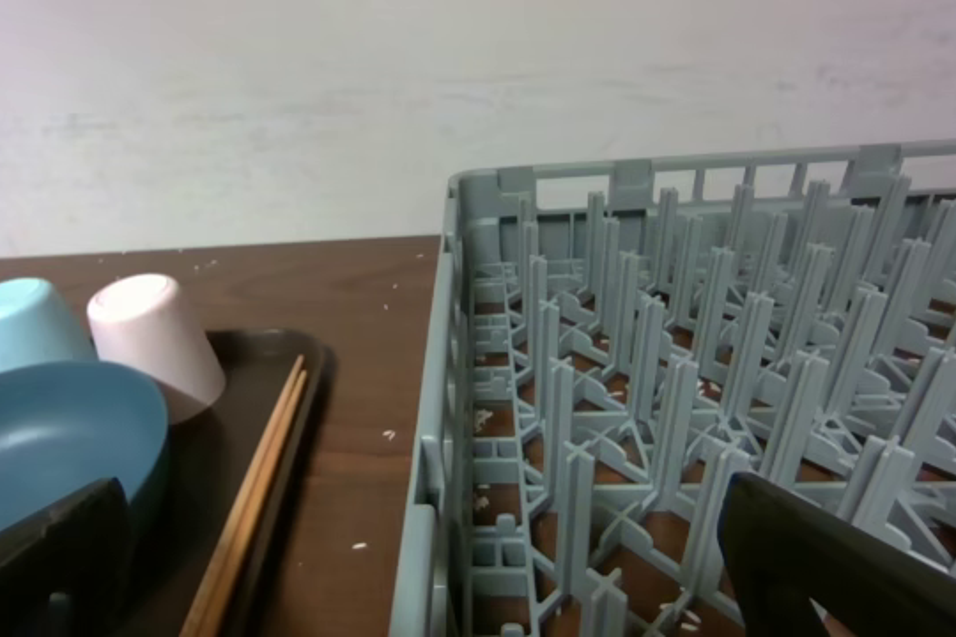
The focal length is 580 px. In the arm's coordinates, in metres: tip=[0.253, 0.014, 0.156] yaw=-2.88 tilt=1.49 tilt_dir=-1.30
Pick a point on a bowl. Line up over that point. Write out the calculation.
Bowl: pixel (46, 427)
Going straight down, the gripper lands: below the picture
Offset right in the picture ≈ -0.260 m
Offset up in the picture ≈ 0.211 m
Picture right, in the arm's axes = (cos(yaw), sin(yaw)) = (cos(-2.88), sin(-2.88)) = (-0.966, -0.259)
Picture up, in the arm's axes = (-sin(yaw), cos(yaw)) = (0.259, -0.966)
Move = offset right × picture right + offset up × picture up = -0.260 × (-0.966, -0.259) + 0.211 × (0.259, -0.966) = (0.306, -0.136) m
Goal = tip + move = (0.253, 0.014) + (0.306, -0.136) = (0.559, -0.122) m
Length of the move = √(0.306² + (-0.136)²) = 0.335 m
Already lined up (within 0.02 m)? 0.335 ≥ 0.02, so no
